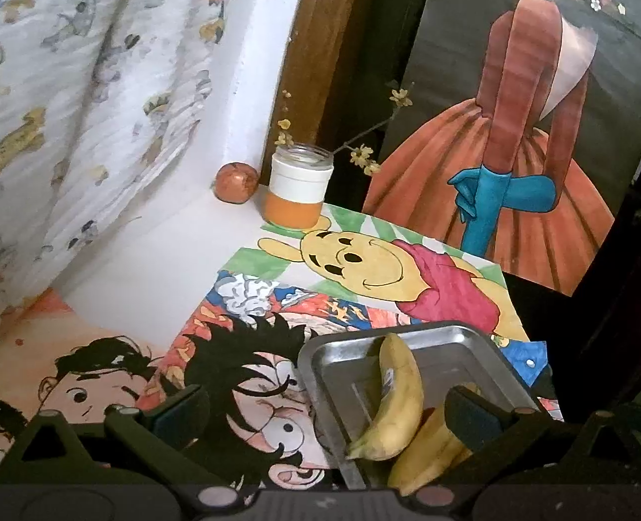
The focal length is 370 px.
- From the patterned cloth located at x=48, y=101, how far is the reddish apple located at x=236, y=181?
- 34.4 centimetres.
- Please give distance of the tray located at x=473, y=347 from pixel x=568, y=193.
- 59.0 centimetres.
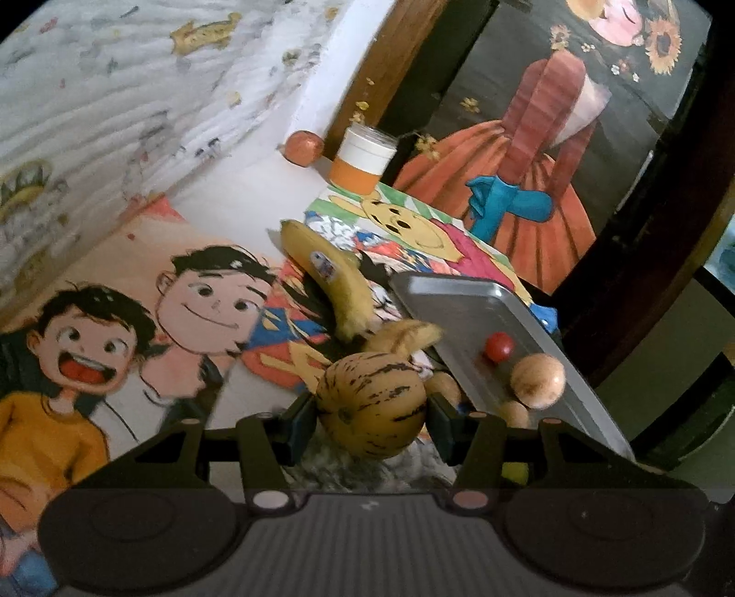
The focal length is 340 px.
- From the metal tray located at x=464, y=312, how far is the yellow striped melon located at x=372, y=407?
- 25.9 centimetres.
- Please give distance of pixel x=425, y=475 from pixel x=640, y=393.
- 82.0 centimetres.
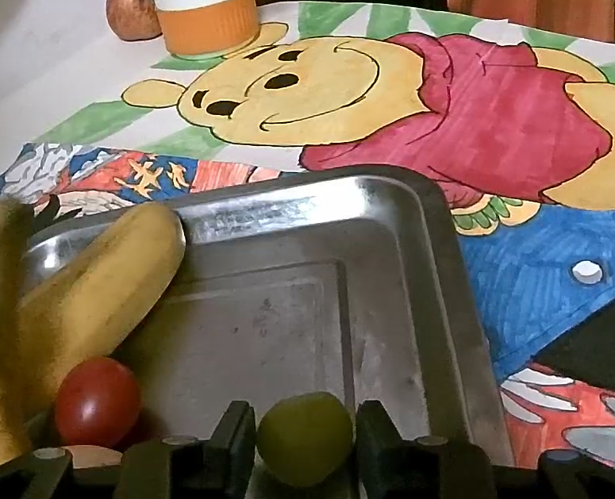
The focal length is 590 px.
- From the shallow rectangular stainless-steel tray located at x=410, y=236, how far is the small round green fruit located at x=305, y=436?
- 9.6 centimetres.
- Please give distance of pixel x=332, y=221 from the small red tomato-like fruit located at x=98, y=401.
- 12.1 centimetres.
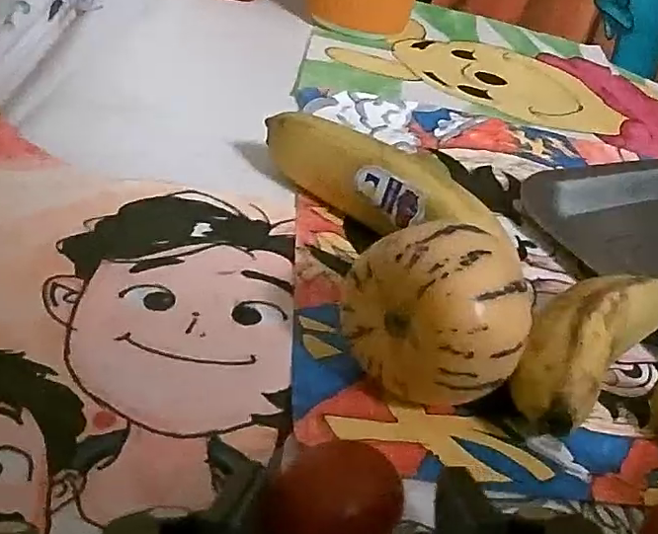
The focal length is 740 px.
- From pixel x=191, y=379, how far is pixel x=75, y=126?
- 15.9 centimetres.
- Please give distance of pixel x=300, y=1 from pixel x=376, y=249.
- 43.5 centimetres.
